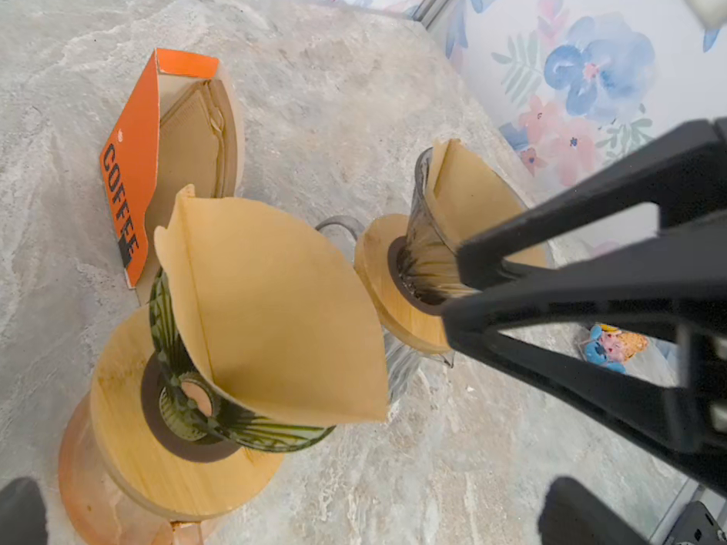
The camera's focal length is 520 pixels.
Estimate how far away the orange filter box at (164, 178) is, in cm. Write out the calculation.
Physical size ≈ 15.2 cm
Edges: (123, 263), (219, 69)
Size in pixels = √((219 − 123)² + (263 − 69)²) = 216 px
Distance = focal length × physical size ÷ size in pixels = 520 × 15.2 ÷ 216 = 36.6 cm
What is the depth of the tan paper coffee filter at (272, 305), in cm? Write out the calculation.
Physical size ≈ 8.8 cm
Edges: (244, 199), (305, 424)
Size in pixels = √((305 − 244)² + (424 − 199)²) = 233 px
Distance = focal length × physical size ÷ size in pixels = 520 × 8.8 ÷ 233 = 19.6 cm
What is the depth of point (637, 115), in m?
0.737
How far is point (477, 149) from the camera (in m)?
0.762
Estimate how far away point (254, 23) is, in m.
0.655
